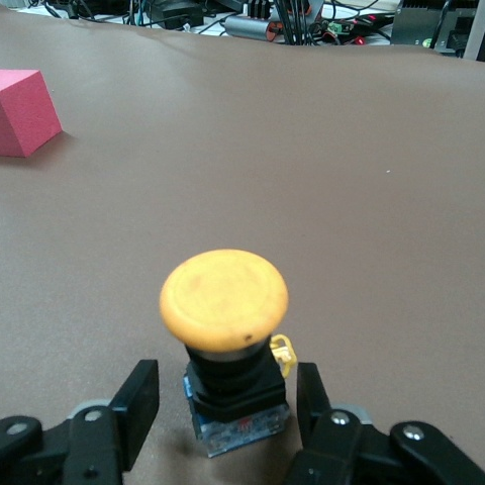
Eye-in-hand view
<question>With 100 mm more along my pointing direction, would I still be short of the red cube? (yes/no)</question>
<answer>Yes</answer>
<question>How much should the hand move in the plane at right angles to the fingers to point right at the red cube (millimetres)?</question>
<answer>201 mm to the left and 161 mm up</answer>
